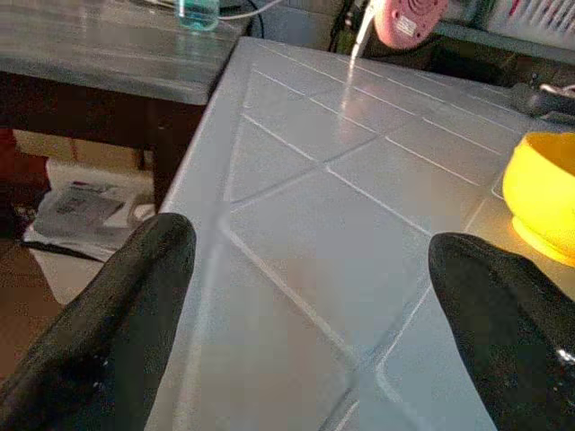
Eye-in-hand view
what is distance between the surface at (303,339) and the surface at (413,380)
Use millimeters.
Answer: 45 millimeters.
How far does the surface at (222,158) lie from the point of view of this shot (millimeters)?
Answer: 250 millimeters.
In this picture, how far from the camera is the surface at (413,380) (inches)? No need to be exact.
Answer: 5 inches.
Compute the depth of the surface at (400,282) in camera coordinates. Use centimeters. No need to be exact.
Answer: 18 centimeters.
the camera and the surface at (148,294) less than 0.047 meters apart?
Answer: No.
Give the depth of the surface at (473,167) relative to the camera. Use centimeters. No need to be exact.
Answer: 33 centimeters.
